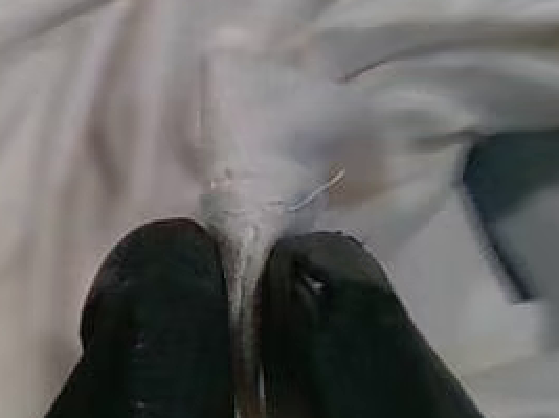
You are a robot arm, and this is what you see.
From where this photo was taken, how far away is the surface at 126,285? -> roughly 7.9 centimeters
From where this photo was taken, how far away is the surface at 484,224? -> roughly 20.3 centimeters
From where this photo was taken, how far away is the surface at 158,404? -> roughly 6.4 centimeters
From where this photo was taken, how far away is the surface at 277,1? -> roughly 23.1 centimeters
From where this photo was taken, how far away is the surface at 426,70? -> roughly 20.6 centimeters
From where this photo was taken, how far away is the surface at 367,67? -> roughly 20.9 centimeters
